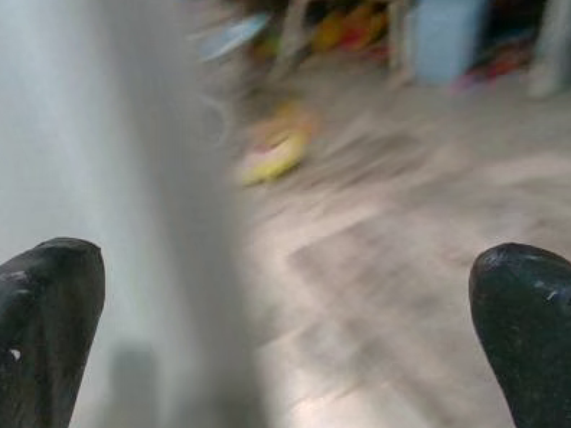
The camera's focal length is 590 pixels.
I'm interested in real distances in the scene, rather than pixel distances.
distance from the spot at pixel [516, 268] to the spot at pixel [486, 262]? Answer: Roughly 1.0 centimetres.
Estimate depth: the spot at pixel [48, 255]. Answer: It's roughly 7.4 centimetres from the lens.
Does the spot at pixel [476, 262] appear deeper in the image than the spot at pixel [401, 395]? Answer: No.
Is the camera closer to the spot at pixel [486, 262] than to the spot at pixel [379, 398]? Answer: Yes.
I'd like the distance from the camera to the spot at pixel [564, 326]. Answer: Maybe 7.5 centimetres.
